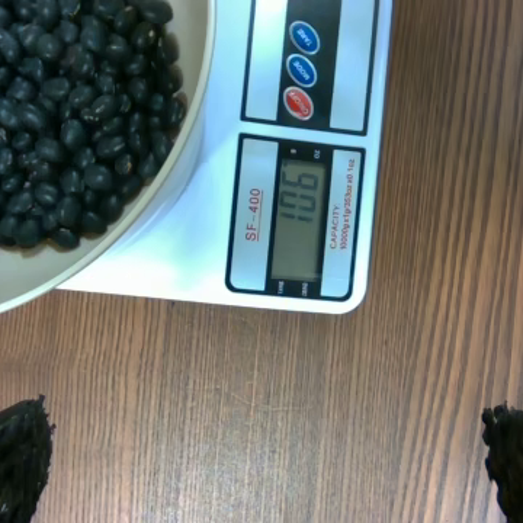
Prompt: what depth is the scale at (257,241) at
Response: 20.2 centimeters

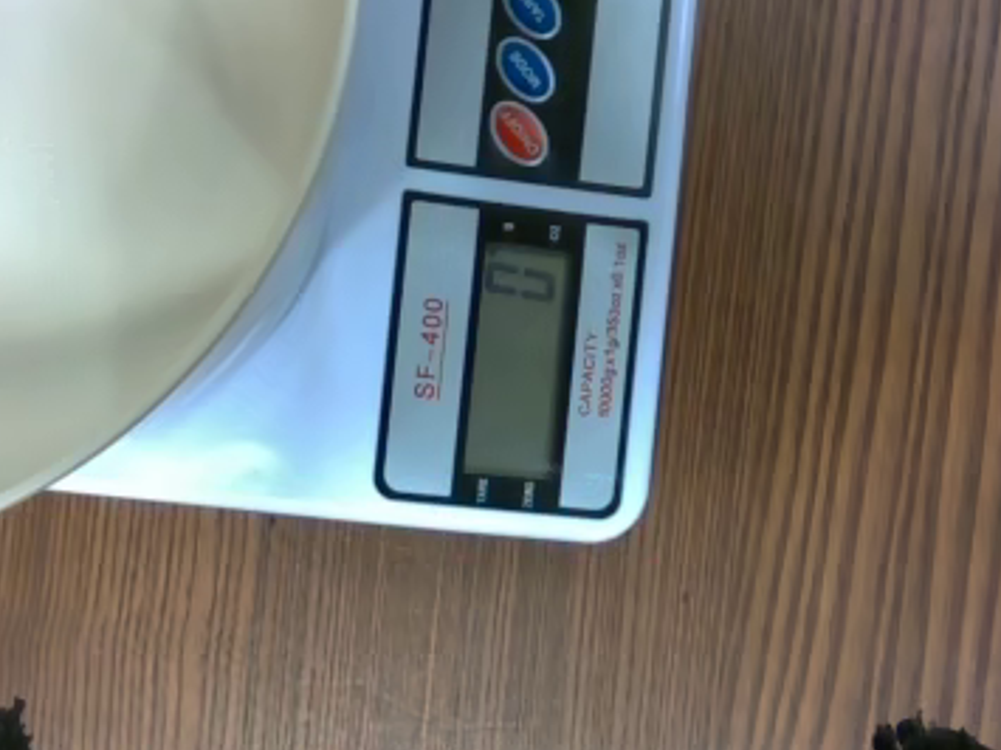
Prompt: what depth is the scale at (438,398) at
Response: 20.2 centimeters

